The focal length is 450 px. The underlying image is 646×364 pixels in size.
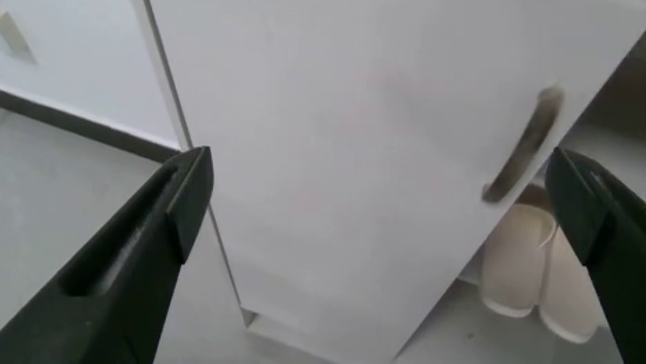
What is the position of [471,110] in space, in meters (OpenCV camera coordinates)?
(0.090, -0.044, 0.271)

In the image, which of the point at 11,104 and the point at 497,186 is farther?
the point at 11,104

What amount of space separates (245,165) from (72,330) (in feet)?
1.093

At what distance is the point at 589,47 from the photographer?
0.713ft

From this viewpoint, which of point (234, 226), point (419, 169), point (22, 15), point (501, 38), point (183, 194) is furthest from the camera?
point (22, 15)

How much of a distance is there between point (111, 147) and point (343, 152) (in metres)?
0.899

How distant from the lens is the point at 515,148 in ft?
0.910

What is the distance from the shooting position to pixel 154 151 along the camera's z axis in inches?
40.58

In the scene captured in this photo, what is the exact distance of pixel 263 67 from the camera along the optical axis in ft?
0.991

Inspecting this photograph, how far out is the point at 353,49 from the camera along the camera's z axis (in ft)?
0.873

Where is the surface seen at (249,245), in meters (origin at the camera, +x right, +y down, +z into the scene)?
(-0.086, 0.075, 0.539)

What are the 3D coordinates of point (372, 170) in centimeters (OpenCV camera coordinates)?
(3.8, -0.9, 34.6)

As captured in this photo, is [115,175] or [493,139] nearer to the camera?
[493,139]

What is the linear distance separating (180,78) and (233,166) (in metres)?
0.098

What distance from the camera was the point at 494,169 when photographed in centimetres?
30.0

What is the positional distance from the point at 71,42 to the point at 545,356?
0.994m

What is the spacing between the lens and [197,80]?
1.106 ft

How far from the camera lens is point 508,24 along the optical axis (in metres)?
0.222

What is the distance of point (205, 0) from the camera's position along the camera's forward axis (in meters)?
0.276

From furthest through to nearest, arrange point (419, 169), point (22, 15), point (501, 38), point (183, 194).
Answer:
point (22, 15) → point (419, 169) → point (501, 38) → point (183, 194)

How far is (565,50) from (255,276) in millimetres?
487

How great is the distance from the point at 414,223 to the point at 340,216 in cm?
6.9

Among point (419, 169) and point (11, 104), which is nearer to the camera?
point (419, 169)
